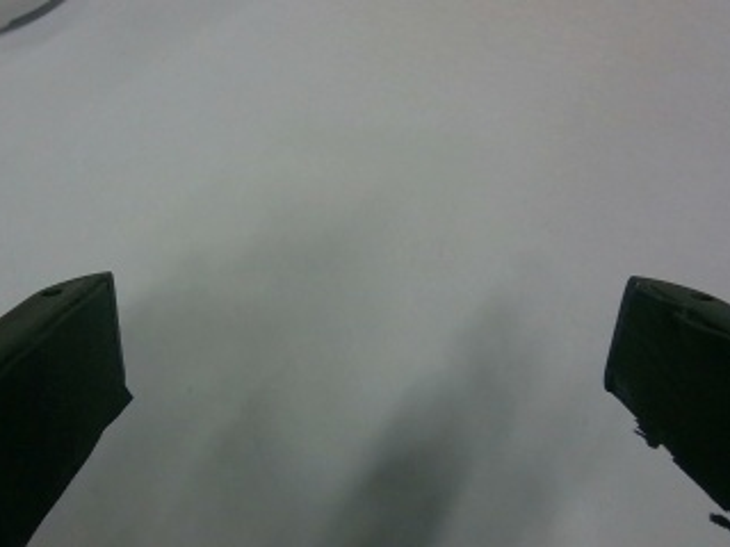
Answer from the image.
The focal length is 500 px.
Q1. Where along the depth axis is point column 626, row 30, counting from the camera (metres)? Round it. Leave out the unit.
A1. 0.22

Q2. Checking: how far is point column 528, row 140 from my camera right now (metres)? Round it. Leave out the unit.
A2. 0.18

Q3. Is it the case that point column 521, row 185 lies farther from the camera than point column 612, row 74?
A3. No

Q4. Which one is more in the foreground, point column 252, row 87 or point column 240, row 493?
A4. point column 240, row 493

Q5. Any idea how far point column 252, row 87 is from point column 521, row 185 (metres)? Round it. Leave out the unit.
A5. 0.10

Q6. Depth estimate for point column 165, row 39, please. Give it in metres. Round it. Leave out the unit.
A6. 0.18

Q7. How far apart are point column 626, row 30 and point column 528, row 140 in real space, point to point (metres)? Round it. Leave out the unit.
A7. 0.08

